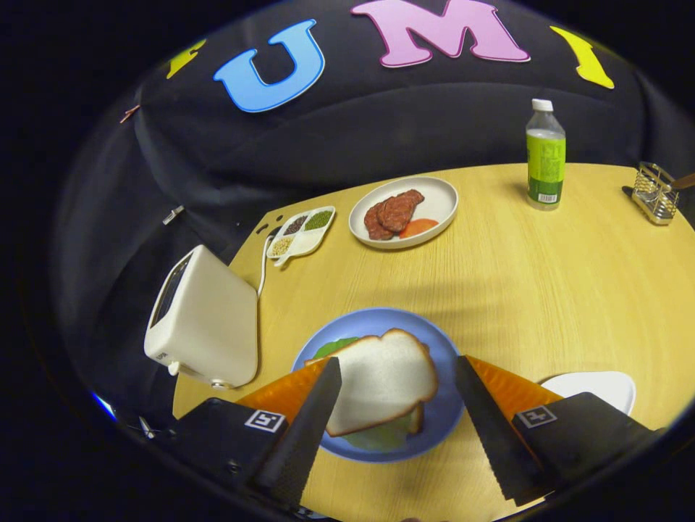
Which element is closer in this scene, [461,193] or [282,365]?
[282,365]

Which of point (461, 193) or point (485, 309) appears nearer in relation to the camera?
point (485, 309)

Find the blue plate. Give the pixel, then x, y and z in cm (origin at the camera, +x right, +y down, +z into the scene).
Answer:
[436,344], at (8.8, 9.7, 21.5)

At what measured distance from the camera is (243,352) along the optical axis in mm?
292

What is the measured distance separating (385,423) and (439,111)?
63.7 centimetres

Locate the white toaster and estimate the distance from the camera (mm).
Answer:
(203, 323), 251 mm

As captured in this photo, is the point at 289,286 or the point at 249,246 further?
the point at 249,246

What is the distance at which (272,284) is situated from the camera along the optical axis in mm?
447

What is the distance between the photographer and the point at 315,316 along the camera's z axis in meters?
0.34

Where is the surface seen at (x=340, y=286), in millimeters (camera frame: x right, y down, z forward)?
(-11, 43, 362)

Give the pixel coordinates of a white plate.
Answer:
[436, 196]

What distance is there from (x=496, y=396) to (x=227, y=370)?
31.9 cm

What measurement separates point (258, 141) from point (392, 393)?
731 millimetres

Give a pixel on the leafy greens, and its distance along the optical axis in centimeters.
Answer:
(334, 346), 26.8 centimeters

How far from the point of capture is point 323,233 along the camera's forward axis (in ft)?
1.52

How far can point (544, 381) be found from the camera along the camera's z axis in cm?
14.3

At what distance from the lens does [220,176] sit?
0.71 metres

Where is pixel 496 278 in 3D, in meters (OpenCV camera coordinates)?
(0.182, 0.024, 0.251)

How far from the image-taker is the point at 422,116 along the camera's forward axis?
0.43 metres

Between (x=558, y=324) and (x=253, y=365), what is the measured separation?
400mm

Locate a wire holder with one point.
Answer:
(654,192)

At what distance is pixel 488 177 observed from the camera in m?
0.40

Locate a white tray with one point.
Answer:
(601, 387)
